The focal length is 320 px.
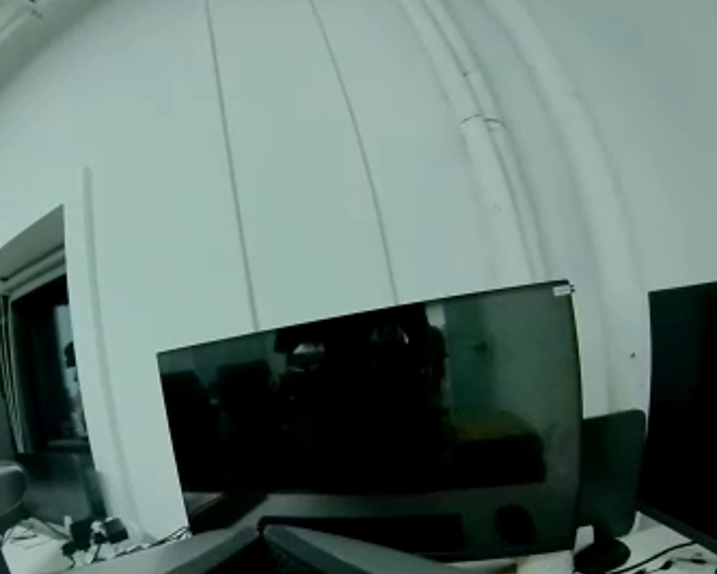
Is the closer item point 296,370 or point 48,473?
point 296,370

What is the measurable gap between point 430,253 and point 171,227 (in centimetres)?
61.6

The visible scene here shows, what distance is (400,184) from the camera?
0.724 meters

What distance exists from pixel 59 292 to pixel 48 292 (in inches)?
2.72

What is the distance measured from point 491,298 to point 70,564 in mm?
1008

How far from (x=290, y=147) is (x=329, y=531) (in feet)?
2.574

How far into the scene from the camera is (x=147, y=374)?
687mm

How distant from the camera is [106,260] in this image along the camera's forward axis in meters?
0.750

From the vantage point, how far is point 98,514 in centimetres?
56.4

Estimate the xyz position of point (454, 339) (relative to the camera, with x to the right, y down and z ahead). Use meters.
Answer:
(0.126, 0.065, 0.427)

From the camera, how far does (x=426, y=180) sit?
2.369 ft

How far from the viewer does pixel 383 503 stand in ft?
1.299

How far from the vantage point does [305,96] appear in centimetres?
77.6

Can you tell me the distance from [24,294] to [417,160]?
159.0 cm

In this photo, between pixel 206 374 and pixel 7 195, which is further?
pixel 7 195

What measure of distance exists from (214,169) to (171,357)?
50.9cm

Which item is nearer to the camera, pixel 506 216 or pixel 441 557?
pixel 441 557

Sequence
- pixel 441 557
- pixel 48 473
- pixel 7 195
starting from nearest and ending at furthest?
pixel 441 557
pixel 48 473
pixel 7 195

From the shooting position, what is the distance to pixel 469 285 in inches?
26.74

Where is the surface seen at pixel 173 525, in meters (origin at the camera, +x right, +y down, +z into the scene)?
(-0.467, 0.621, 0.612)

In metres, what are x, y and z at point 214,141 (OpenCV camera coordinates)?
(-0.343, -0.388, 0.775)

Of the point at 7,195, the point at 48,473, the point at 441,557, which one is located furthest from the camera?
the point at 7,195

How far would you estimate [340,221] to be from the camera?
718 millimetres
